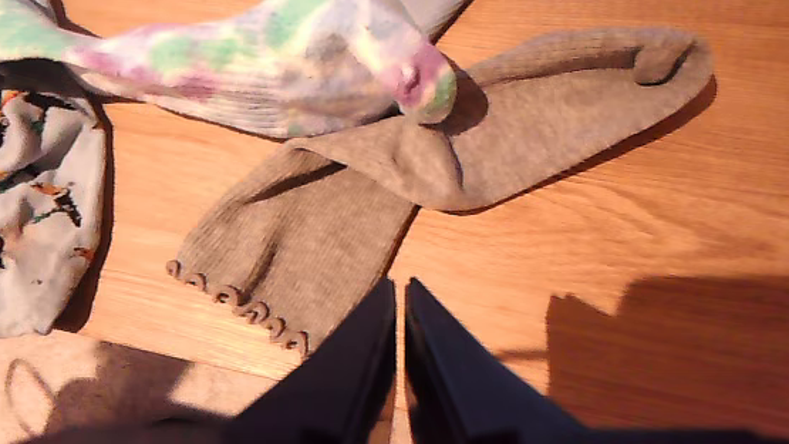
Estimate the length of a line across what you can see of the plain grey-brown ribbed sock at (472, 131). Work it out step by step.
Real size ~ 20.2 cm
Opposite edges: (216, 300), (630, 28)
Size in pixels = sqrt((630 - 216)**2 + (300 - 28)**2) = 495 px
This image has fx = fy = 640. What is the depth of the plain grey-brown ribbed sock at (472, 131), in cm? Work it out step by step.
Distance from the camera = focal length * real size / size in pixels = 640 * 20.2 / 495 = 26.1 cm
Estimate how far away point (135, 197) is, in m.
0.296
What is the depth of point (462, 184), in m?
0.264
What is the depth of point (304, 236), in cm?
27.7
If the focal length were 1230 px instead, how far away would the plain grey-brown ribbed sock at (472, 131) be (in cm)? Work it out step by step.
Distance from the camera = focal length * real size / size in pixels = 1230 * 20.2 / 495 = 50.2 cm
